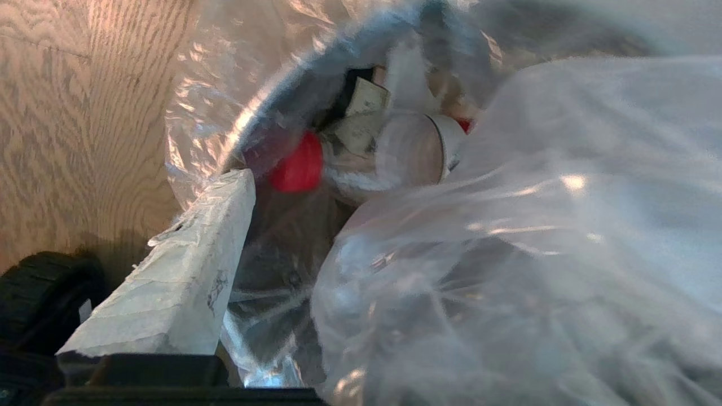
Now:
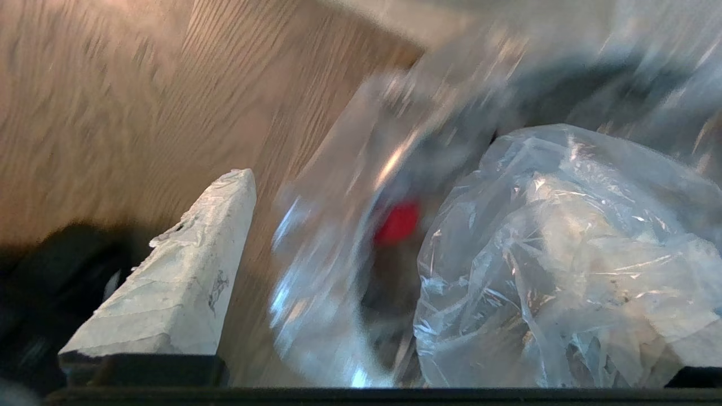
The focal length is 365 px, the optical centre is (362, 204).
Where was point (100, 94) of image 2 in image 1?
[20, 116]
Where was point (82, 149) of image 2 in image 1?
[20, 178]
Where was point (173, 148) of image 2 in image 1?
[113, 159]
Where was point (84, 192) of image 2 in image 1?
[37, 221]
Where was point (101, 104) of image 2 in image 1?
[24, 126]
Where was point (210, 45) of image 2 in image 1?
[119, 40]
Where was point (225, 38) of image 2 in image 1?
[132, 29]
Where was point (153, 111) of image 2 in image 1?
[81, 124]
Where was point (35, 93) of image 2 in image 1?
out of view
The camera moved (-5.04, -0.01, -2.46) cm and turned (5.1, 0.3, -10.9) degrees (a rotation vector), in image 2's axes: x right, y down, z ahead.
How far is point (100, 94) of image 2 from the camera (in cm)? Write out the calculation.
Match in image 1: (20, 116)
Lens distortion: small
With the camera's turn undone = (20, 116) rotated by (-5.1, -0.3, 10.9) degrees = (44, 88)
Disparity in x = 44 - 100 = -56 px
Pixels from centre = 44 - 362 = -318 px
Depth = (focal length · move right - pixels from centre · move ahead) / disparity = (365 · (-5.04) - (-318) · (-2.46)) / (-56) = (-1839.6 - 782.28) / (-56) = -2621.88 / (-56) = 46.8 cm
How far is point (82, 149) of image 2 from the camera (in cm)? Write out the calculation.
Match in image 1: (20, 178)
Lens distortion: small
With the camera's turn undone = (20, 178) rotated by (-5.1, -0.3, 10.9) degrees = (28, 146)
Disparity in x = 28 - 82 = -54 px
Pixels from centre = 28 - 362 = -334 px
Depth = (focal length · move right - pixels from centre · move ahead) / disparity = (365 · (-5.04) - (-334) · (-2.46)) / (-54) = (-1839.6 - 821.64) / (-54) = -2661.24 / (-54) = 49.3 cm
